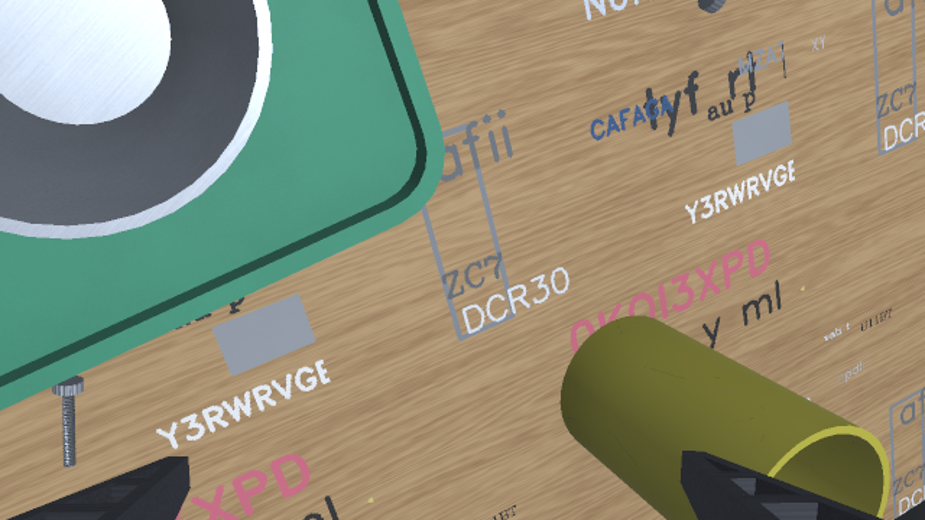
Prompt: Tell me the sideways offset of the tray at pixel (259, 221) relative to the end effector. Give it in millimetres.
Response: Left by 63 millimetres

Prompt: Tell me the sideways offset of the mug at pixel (710, 406) relative to the end effector. Give it in millimetres.
Response: Right by 99 millimetres

Prompt: Tell me the sideways offset of the cup at pixel (123, 107) relative to the end effector. Give it in millimetres.
Response: Left by 98 millimetres

Prompt: Tell me the sideways offset of the bolt at pixel (68, 416) relative to the end effector. Give it in millimetres.
Response: Left by 125 millimetres

